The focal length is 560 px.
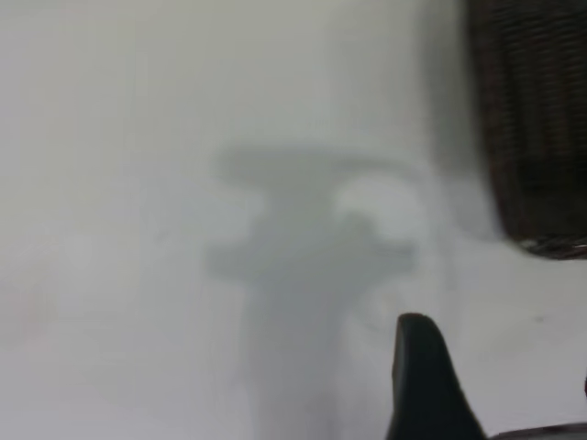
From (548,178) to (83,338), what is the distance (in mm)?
394

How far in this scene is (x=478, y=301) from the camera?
1.491 feet

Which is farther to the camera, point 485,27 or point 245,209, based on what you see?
point 245,209

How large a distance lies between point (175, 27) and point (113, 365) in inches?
11.11

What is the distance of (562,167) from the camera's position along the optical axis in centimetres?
43.0

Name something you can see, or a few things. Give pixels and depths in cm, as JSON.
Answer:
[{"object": "basket", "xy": [532, 119], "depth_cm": 43.2}]

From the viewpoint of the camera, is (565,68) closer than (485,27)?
No

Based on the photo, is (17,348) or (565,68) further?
(17,348)

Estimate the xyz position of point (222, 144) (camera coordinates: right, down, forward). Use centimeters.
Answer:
(-6.3, -6.7, 45.6)

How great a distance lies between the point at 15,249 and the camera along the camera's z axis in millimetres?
470

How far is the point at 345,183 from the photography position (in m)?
0.454

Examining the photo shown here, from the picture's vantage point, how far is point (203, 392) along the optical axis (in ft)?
1.543

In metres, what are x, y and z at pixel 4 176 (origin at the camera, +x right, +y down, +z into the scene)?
(-0.242, -0.041, 0.466)

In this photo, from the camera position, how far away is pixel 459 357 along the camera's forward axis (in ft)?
1.502

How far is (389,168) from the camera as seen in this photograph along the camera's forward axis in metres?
0.452

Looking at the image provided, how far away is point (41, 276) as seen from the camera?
0.470 metres

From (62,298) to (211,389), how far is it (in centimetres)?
14.5

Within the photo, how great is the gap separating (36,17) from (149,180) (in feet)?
0.514
